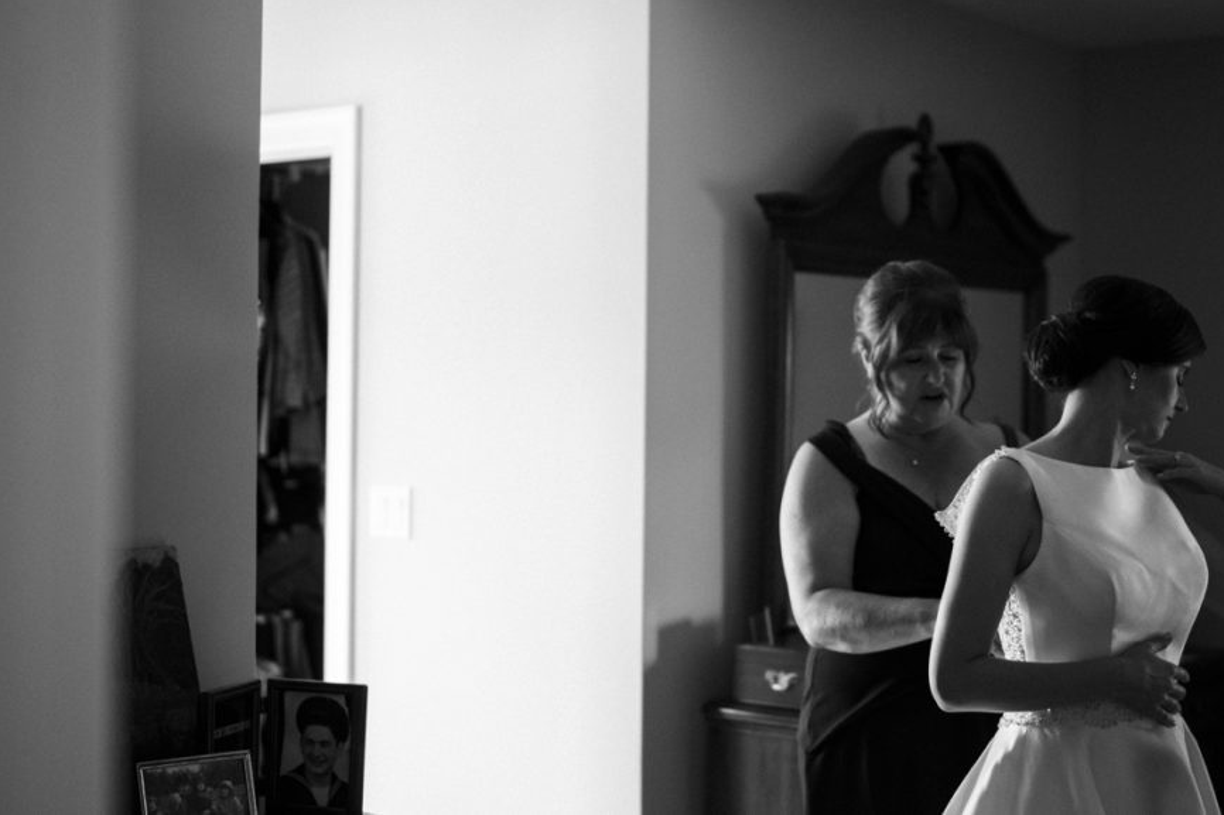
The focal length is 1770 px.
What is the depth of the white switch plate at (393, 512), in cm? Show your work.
Endpoints: (390, 485), (390, 539)
Physical span ≈ 12.1 cm
Span in pixels = 539 − 485 = 54 px
Distance from the camera = focal length × physical span ÷ span in pixels = 1770 × 12.1 ÷ 54 = 396.6 cm
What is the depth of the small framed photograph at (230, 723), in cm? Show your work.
Endpoints: (255, 679), (255, 778)
Physical span ≈ 14.0 cm
Span in pixels = 778 − 679 = 99 px
Distance from the camera = focal length × physical span ÷ span in pixels = 1770 × 14.0 ÷ 99 = 250.3 cm
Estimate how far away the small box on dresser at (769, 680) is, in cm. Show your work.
Endpoints: (732, 676), (804, 676)
Physical span ≈ 14.3 cm
Span in pixels = 804 − 732 = 72 px
Distance from the camera = focal length × physical span ÷ span in pixels = 1770 × 14.3 ÷ 72 = 351.5 cm
